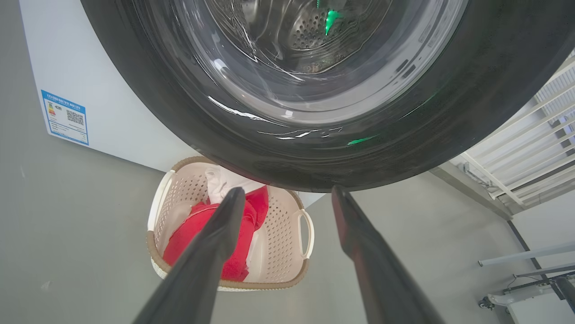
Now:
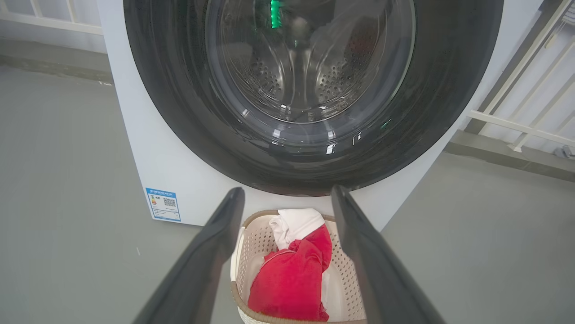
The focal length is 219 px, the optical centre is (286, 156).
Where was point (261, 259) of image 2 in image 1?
[187, 208]
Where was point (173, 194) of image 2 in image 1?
[82, 108]
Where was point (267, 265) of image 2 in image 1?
[195, 218]
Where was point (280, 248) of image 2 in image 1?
[212, 201]
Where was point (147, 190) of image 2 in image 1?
[43, 93]
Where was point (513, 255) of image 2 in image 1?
[405, 239]
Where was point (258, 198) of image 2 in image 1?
hidden
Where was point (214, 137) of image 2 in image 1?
[157, 45]
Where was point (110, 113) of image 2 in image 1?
out of view
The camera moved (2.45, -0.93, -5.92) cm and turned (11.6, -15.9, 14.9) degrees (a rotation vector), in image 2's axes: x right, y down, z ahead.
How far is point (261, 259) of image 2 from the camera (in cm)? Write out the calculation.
In image 1: (187, 208)
Lens distortion: small
Corrected for the turn = (187, 208) rotated by (-11.6, 15.9, -14.9) degrees = (270, 268)
Parallax in x = 270 - 261 = 9 px, too small to triangulate
Depth ≈ 51.0 cm
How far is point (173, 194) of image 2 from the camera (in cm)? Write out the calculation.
In image 1: (82, 108)
Lens distortion: too large to triangulate
Depth ≈ 50.8 cm
